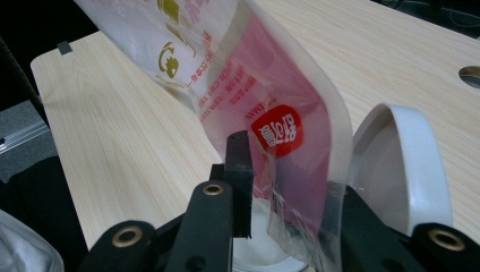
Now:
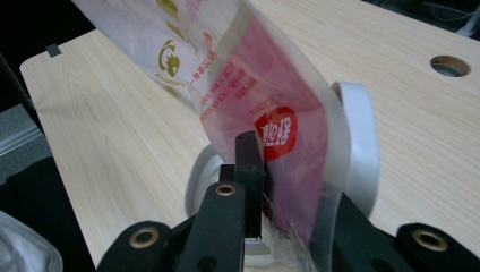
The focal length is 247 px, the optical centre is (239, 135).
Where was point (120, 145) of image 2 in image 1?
[127, 149]
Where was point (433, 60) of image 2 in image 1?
[461, 71]
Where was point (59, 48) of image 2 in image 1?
[70, 45]
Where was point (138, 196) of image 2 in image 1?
[144, 205]
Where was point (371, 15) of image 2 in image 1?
[394, 21]
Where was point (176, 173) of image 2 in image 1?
[184, 182]
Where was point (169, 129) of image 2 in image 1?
[178, 134]
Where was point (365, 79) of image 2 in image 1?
[387, 89]
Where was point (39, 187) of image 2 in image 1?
[43, 187]
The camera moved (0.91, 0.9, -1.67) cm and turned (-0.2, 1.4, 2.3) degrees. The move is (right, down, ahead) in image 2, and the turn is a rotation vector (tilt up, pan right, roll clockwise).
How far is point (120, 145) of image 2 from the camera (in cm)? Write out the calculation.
Same point in image 1: (127, 149)
Lens distortion: small
Without the rotation = (127, 149) rotated by (0.2, -1.4, -2.3) degrees = (120, 153)
Shift in y = 153 - 145 = 8 px, too small to triangulate
Depth ~ 33.3 cm
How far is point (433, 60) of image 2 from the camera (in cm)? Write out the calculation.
Same point in image 1: (461, 71)
Lens distortion: small
Without the rotation = (461, 71) rotated by (0.2, -1.4, -2.3) degrees = (448, 63)
Shift in x = 448 - 433 = 15 px
Pixels from centre = 448 - 239 = 209 px
Depth = (focal length * move right - pixels from centre * move ahead) / shift = (247 * 0.91 - 209 * (-1.67)) / 15 = (224.77 - (-349.03)) / 15 = 573.8 / 15 = 38.3 cm
